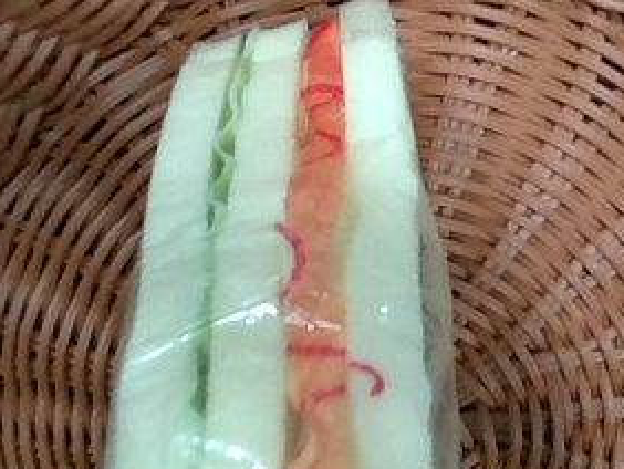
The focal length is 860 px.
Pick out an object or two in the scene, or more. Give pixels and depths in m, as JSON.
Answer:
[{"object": "wrapped triangular sandwich", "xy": [284, 414], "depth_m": 0.127}]

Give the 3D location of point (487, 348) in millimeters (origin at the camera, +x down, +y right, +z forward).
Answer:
(28, 43, 208)

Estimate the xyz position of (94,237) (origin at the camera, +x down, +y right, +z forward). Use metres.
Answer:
(0.001, -0.053, 0.217)

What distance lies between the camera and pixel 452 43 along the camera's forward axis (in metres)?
0.197

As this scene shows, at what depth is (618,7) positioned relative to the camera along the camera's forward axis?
18.6cm

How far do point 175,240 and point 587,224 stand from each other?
10.1cm

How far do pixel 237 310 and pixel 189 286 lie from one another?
0.036 feet

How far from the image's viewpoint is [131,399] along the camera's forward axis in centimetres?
13.6

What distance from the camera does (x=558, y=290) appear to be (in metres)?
0.203

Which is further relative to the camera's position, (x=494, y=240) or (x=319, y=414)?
(x=494, y=240)

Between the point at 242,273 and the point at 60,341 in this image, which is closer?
the point at 242,273

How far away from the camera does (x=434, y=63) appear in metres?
0.197

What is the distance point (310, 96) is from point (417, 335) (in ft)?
0.180

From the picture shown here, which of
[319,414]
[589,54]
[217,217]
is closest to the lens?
[319,414]

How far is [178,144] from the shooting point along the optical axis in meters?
0.169

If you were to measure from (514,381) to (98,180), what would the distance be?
0.113m

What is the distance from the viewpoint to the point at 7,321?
22.3 cm

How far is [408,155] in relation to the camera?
0.504 feet
